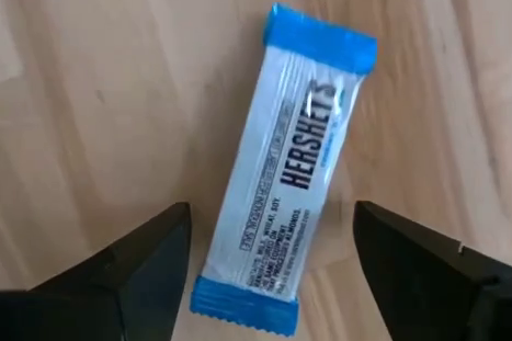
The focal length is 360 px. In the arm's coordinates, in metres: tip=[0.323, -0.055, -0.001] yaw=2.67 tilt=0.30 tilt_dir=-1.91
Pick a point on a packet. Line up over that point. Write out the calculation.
Packet: at (318, 64)
Going straight down, the gripper lands at: (278, 216)
Error right in the picture ≈ 0.010 m
Error up in the picture ≈ 0.044 m
Picture right, in the arm's axes = (cos(yaw), sin(yaw)) = (cos(2.67), sin(2.67)) = (-0.891, 0.454)
Picture up, in the arm's axes = (-sin(yaw), cos(yaw)) = (-0.454, -0.891)
Move = error right × picture right + error up × picture up = 0.010 × (-0.891, 0.454) + 0.044 × (-0.454, -0.891) = (-0.029, -0.035) m
Goal = tip + move = (0.323, -0.055) + (-0.029, -0.035) = (0.294, -0.090) m
Distance to move = √((-0.029)² + (-0.035)²) = 0.045 m
Lined up before the move (within 0.02 m)? 0.045 ≥ 0.02, so no
